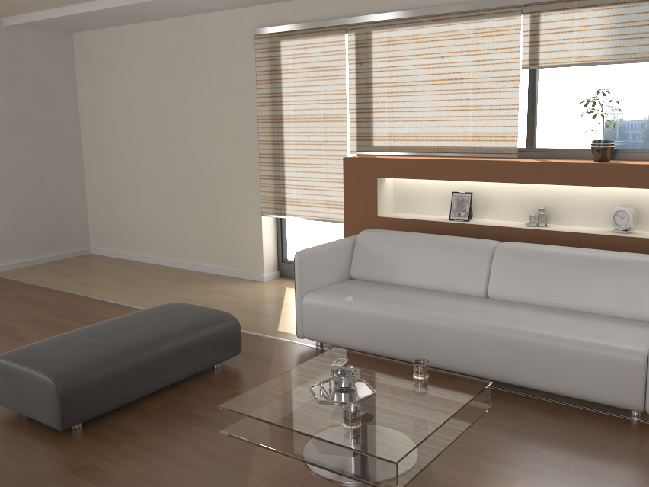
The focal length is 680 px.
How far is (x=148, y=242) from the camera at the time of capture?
7350mm

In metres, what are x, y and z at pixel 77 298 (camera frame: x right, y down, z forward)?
(-2.18, 0.48, 5.98)

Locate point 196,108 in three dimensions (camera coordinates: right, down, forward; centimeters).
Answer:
(-126, -132, 660)

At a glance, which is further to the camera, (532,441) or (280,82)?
(280,82)

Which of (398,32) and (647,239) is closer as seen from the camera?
(647,239)

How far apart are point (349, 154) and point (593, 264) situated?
2.55 metres

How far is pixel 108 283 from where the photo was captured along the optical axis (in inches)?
256

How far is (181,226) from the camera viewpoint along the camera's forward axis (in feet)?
23.0

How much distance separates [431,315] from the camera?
397 cm

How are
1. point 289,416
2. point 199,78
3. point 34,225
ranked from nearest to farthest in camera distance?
point 289,416, point 199,78, point 34,225

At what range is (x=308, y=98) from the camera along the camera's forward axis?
18.9ft

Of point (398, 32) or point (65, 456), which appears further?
point (398, 32)

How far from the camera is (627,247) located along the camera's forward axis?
14.4 feet

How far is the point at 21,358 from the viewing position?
3.51m

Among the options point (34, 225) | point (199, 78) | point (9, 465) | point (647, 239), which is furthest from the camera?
point (34, 225)

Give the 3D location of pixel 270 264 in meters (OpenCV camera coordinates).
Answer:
(-0.52, 0.20, 6.49)

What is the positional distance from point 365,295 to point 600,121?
6.71 feet

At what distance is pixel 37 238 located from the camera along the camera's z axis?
7.43m

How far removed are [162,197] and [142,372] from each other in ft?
12.2

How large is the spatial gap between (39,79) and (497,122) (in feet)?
16.5

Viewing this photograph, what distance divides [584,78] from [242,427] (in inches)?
134

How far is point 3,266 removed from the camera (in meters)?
7.13

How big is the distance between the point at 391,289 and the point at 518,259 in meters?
0.87
